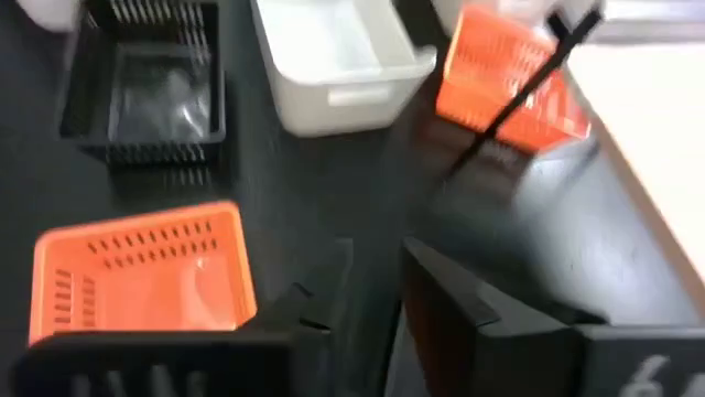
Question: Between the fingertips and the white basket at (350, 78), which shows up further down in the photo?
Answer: The fingertips.

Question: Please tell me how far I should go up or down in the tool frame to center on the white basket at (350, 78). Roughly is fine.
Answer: 0.05 m up.

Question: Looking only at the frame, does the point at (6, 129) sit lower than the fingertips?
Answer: No.

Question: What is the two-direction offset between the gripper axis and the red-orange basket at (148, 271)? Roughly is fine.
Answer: 0.16 m left, 0.09 m down.

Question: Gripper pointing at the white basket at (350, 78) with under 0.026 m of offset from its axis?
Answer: No.

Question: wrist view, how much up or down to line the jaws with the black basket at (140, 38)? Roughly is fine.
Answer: 0.08 m up.

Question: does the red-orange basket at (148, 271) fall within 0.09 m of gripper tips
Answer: No.

